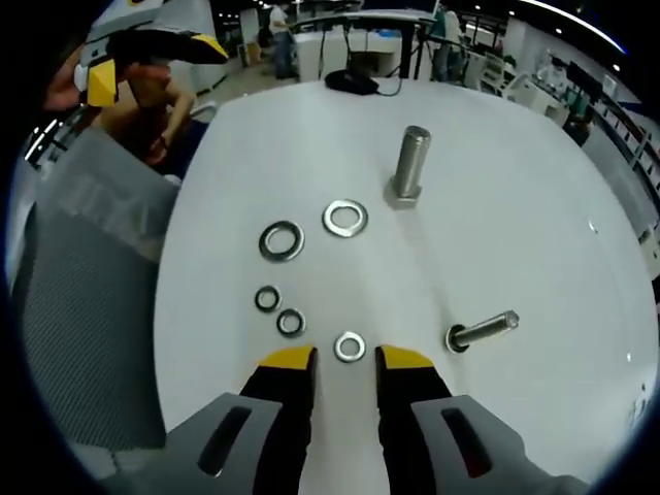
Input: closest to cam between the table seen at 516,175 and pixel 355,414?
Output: pixel 355,414
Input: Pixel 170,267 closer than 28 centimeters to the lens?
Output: Yes
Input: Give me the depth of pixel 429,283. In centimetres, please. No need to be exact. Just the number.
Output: 14
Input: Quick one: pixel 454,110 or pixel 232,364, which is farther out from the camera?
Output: pixel 454,110
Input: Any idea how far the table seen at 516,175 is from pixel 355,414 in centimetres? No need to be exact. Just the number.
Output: 32
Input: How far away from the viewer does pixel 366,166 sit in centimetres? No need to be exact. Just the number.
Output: 21
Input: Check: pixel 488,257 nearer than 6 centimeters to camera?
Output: No
